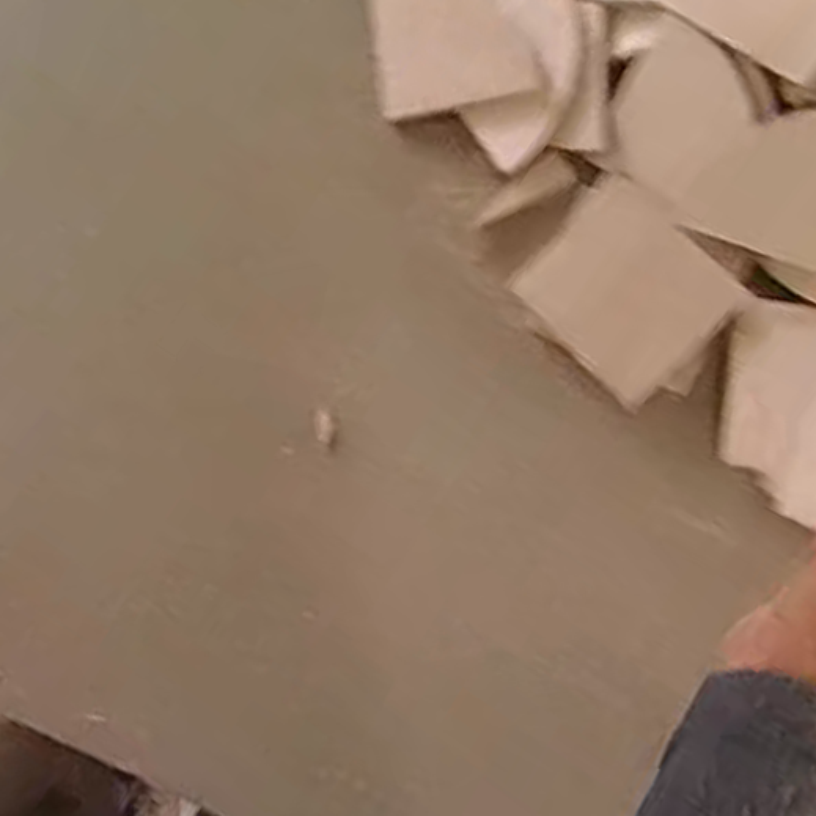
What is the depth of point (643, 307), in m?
0.616
